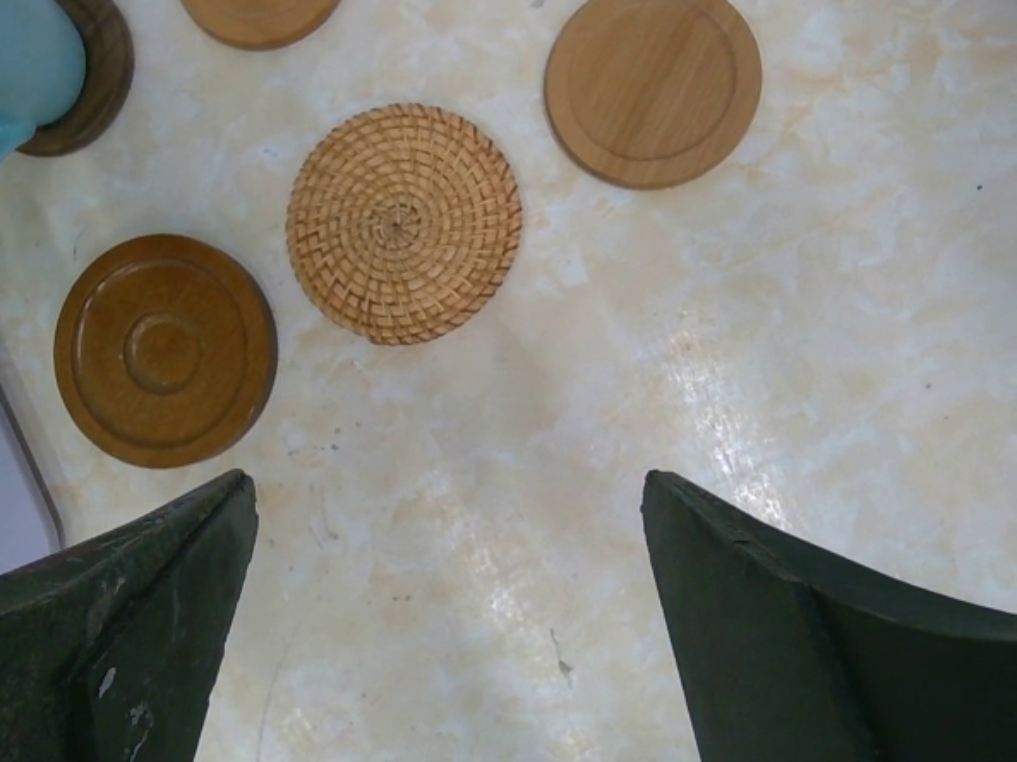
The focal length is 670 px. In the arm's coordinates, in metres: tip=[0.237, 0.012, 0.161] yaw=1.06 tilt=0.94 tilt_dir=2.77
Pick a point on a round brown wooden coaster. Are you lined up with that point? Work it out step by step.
Round brown wooden coaster: at (652, 79)
Spot straight below the gripper: (516, 459)
Error right in the picture ~ 0.058 m
Error up in the picture ~ 0.162 m
Picture right, in the arm's axes = (cos(yaw), sin(yaw)) = (cos(1.06), sin(1.06)) = (0.489, 0.872)
Picture up, in the arm's axes = (-sin(yaw), cos(yaw)) = (-0.872, 0.489)
Move = error right * picture right + error up * picture up = 0.058 * (0.489, 0.872) + 0.162 * (-0.872, 0.489) = (-0.113, 0.130) m
Target = tip + move = (0.237, 0.012) + (-0.113, 0.130) = (0.124, 0.142) m
Distance to move = sqrt((-0.113)**2 + 0.130**2) = 0.172 m
Lined up (within 0.02 m)? 0.172 >= 0.02, so no
